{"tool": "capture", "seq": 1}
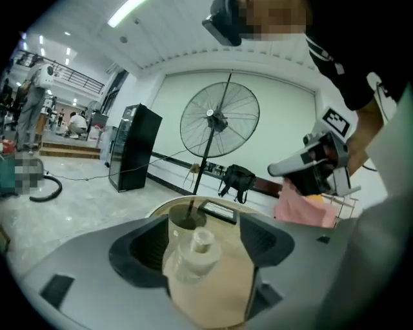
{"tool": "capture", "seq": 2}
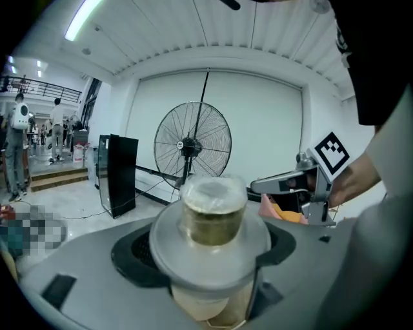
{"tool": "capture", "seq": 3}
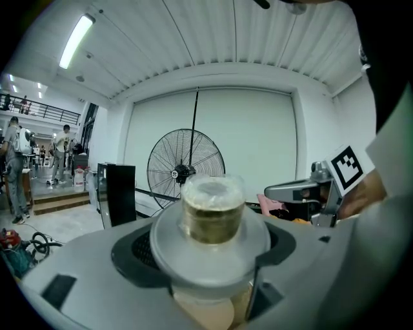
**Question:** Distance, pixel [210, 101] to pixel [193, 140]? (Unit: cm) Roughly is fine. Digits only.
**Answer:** 123

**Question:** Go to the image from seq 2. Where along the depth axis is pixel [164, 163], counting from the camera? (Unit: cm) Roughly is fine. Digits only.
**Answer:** 91

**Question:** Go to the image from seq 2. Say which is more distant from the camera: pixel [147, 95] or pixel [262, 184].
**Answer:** pixel [147, 95]

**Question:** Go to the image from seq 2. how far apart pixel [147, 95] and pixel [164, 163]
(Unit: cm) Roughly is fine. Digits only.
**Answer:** 197

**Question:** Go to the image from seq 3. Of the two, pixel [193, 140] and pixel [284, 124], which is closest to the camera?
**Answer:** pixel [193, 140]

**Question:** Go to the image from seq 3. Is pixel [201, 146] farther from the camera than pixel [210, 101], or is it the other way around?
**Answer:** pixel [210, 101]

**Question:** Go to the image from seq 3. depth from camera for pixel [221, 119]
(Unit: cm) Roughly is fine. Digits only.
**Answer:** 153

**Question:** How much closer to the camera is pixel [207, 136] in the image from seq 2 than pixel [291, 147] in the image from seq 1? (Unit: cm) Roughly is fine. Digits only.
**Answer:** 45

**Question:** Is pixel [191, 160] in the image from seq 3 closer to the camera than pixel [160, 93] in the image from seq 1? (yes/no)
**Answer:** Yes.

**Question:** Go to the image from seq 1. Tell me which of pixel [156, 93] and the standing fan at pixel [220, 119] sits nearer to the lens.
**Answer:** standing fan at pixel [220, 119]

